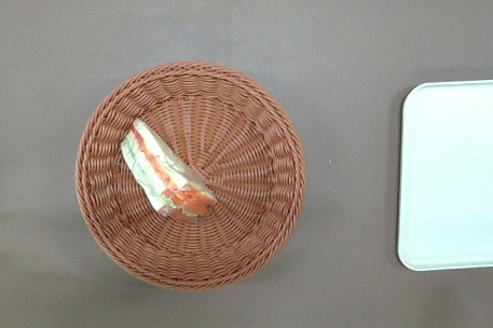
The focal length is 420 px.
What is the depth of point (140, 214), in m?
0.585
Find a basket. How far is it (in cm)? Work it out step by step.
Pixel: (227, 127)
Edge pixels: (76, 176), (304, 176)
Apparent size = 304 - 76 = 228 px
Physical size: about 29.1 cm
Depth = focal length * physical size / apparent size = 420 * 29.1 / 228 = 53.6 cm
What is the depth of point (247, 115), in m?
0.558
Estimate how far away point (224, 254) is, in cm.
58.5
